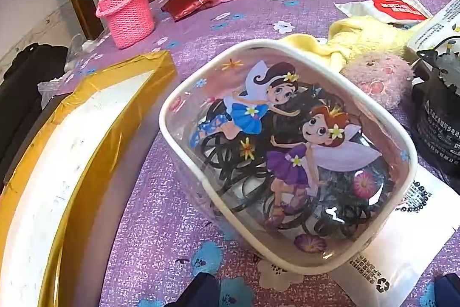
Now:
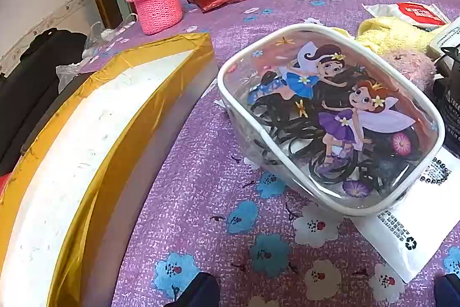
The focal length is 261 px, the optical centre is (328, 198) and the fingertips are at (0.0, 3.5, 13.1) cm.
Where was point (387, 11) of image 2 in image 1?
[361, 9]
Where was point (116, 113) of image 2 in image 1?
[87, 140]
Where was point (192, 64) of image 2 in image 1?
[151, 89]
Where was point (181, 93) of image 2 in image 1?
[140, 122]
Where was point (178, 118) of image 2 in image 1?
[141, 148]
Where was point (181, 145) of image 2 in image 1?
[143, 180]
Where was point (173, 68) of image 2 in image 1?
[132, 94]
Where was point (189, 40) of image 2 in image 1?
[149, 60]
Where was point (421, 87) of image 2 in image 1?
[396, 98]
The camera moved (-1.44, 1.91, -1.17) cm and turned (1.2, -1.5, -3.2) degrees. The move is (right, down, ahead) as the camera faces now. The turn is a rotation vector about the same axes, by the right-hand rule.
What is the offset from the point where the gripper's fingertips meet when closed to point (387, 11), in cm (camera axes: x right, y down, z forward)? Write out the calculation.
In image 1: (361, 9)
Lens distortion: too large to triangulate
Depth ~ 21.2 cm
Right of the camera ~ 6.1 cm
Down from the camera ~ -19.2 cm
Offset = (right, down, depth) - fingertips = (6.1, -19.2, 21.2) - (0.0, 3.5, 13.1) = (6.1, -22.7, 8.1) cm
Would closing now pinch that exact spot? no
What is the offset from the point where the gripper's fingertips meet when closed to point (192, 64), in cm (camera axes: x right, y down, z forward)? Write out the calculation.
In image 1: (151, 89)
Lens distortion: too large to triangulate
Depth ~ 15.1 cm
Right of the camera ~ -9.7 cm
Down from the camera ~ -9.6 cm
Offset = (right, down, depth) - fingertips = (-9.7, -9.6, 15.1) - (0.0, 3.5, 13.1) = (-9.7, -13.1, 2.0) cm
Would closing now pinch that exact spot? no
